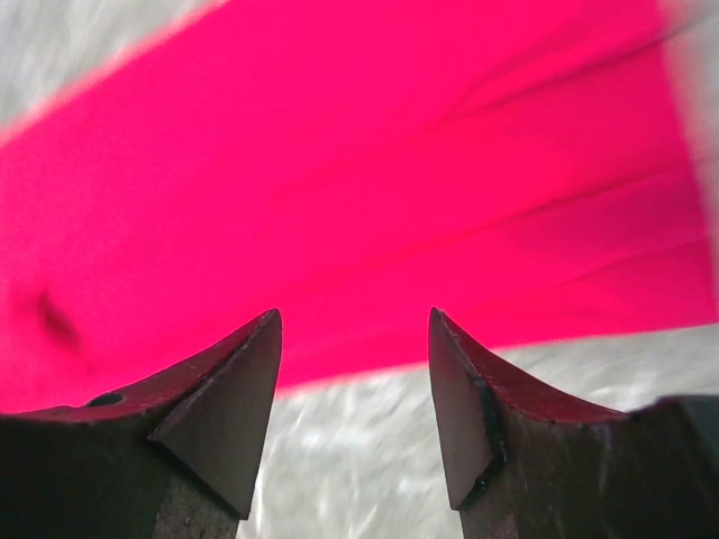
**Question:** How much further along its pointing direction must the tool tip go to reach the level of the shirt near 337,191? Reply in plain English.
**Answer:** 11.0 cm along the approach axis.

**Question:** Quick one: lateral offset from the jaws to the shirt near 337,191? Reply in plain English.
**Answer:** It comes to 1.3 cm to the left.

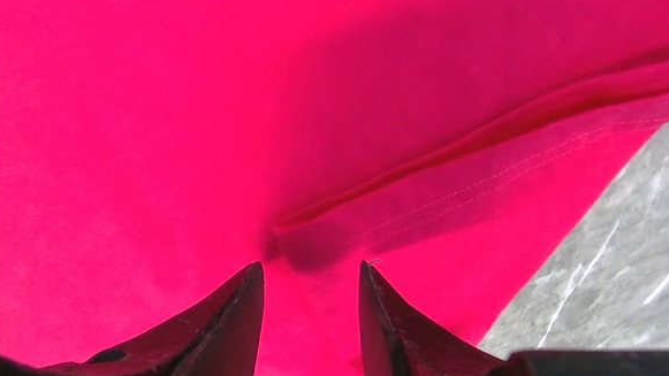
**Question:** How much further along its pointing direction must the tool tip go to reach the level of the red fabric near 179,120? Reply in plain English.
**Answer:** 2.5 cm along the approach axis.

**Question:** Quick one: lateral offset from the jaws to the red fabric near 179,120? Reply in plain English.
**Answer:** It comes to 3.8 cm to the left.

